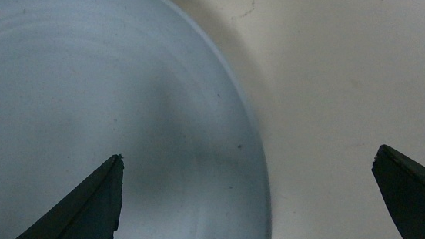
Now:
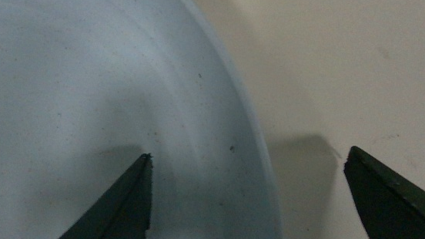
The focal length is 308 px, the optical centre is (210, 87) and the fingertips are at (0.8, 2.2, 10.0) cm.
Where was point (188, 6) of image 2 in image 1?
[212, 50]
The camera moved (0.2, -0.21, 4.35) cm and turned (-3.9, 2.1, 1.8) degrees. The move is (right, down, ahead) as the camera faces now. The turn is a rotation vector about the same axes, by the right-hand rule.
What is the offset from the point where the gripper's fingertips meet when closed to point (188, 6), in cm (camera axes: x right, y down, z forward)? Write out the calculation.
In image 1: (212, 50)
Lens distortion: small
Without the rotation = (212, 50) rotated by (3.9, -2.1, -1.8) degrees = (199, 29)
Shift in y = 29 - 6 = 23 px
Pixels from centre = 29 - 87 = -58 px
Depth = (focal length × move down - pixels from centre × move ahead) / shift = (308 × (-0.21) - (-58) × 4.35) / 23 = (-64.68 - (-252.3)) / 23 = 187.62 / 23 = 8.2 cm
Right of the camera = (x - centre x) × depth / focal length = (188 - 210) × 8.2 / 308 = -0.6 cm
Down from the camera = (y - centre y) × depth / focal length = (6 - 87) × 8.2 / 308 = -2.2 cm
From the fingertips = (right, down, depth) - fingertips = (-0.6, -2.2, 8.2) - (0.8, 2.2, 10.0) = (-1.4, -4.4, -1.8) cm
Between the fingers? no
